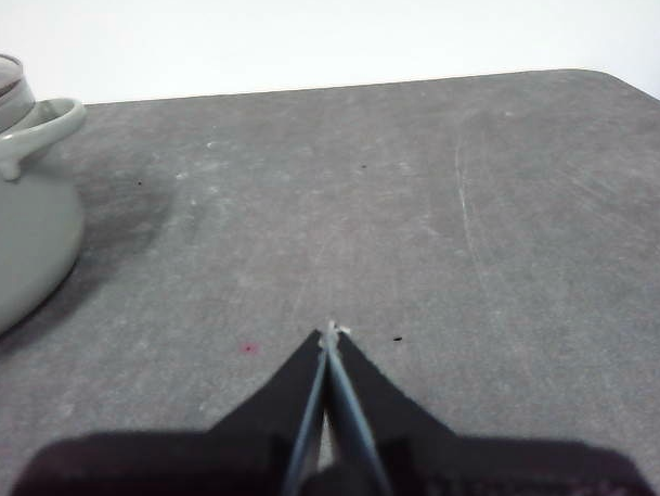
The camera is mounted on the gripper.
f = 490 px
Give me the range from the camera to the spot at (x=199, y=224).
[A] 86.8 cm
[B] 20.2 cm
[C] 41.9 cm
[D] 179.7 cm
C
Work out how far the spot at (x=372, y=444) is from the camera's viewpoint.
[A] 7.6 cm
[B] 4.9 cm
A
Is the spot at (x=461, y=166) more in the foreground than the spot at (x=17, y=101)?
[A] Yes
[B] No
B
Compared with the spot at (x=14, y=166), is the spot at (x=518, y=234) closer to the camera?
[A] No
[B] Yes
A
